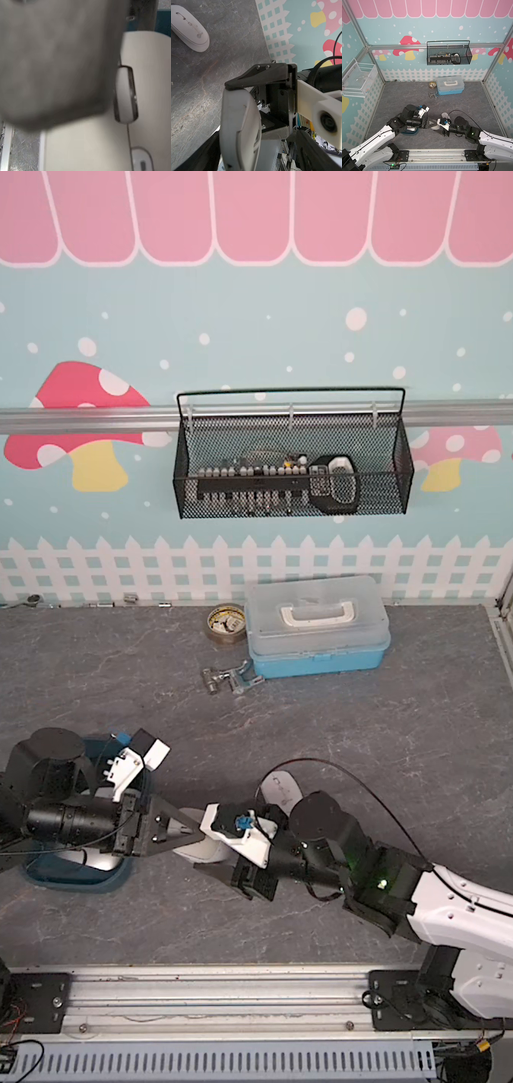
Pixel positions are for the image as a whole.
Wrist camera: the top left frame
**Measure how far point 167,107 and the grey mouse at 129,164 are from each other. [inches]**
roughly 0.9 inches

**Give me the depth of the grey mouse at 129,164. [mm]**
Roughly 69 millimetres from the viewpoint.

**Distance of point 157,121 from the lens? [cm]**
It's roughly 7.0 centimetres from the lens.

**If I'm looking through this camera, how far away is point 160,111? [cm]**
7.1 centimetres.

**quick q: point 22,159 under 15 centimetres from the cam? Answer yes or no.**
no

